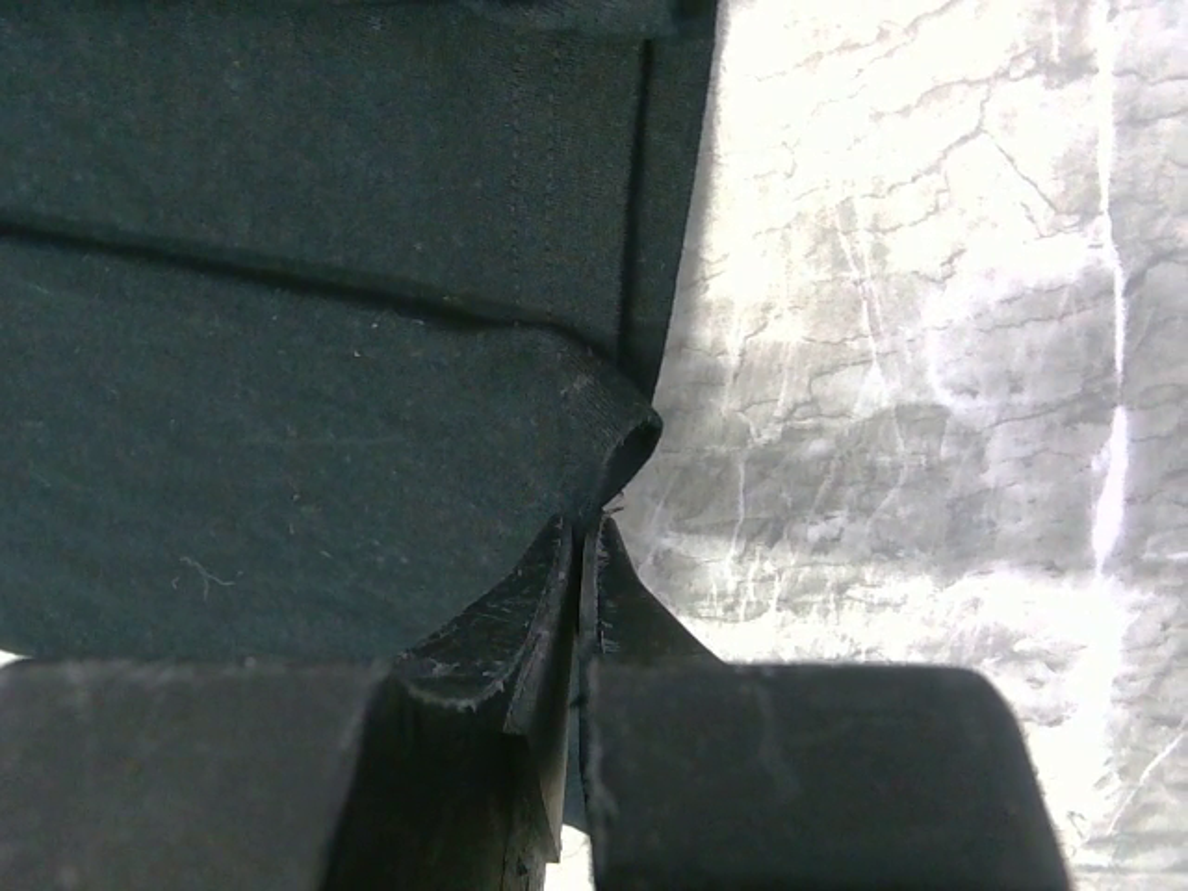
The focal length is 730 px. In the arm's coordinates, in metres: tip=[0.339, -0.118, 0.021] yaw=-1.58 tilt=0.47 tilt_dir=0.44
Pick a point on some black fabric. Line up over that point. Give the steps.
Black fabric: at (249, 468)
Spot straight below the gripper: (593, 509)
Gap right in the image ≈ -0.083 m
Gap up in the image ≈ 0.001 m
Image right, in the arm's axes = (cos(yaw), sin(yaw)) = (cos(-1.58), sin(-1.58)) = (-0.009, -1.000)
Image up, in the arm's axes = (-sin(yaw), cos(yaw)) = (1.000, -0.009)
Move = gap right × image right + gap up × image up = -0.083 × (-0.009, -1.000) + 0.001 × (1.000, -0.009) = (0.002, 0.083) m
Target = tip + move = (0.339, -0.118) + (0.002, 0.083) = (0.341, -0.035) m
Length of the move = √(0.002² + 0.083²) = 0.083 m
Already lined up (within 0.02 m)? 0.083 ≥ 0.02, so no
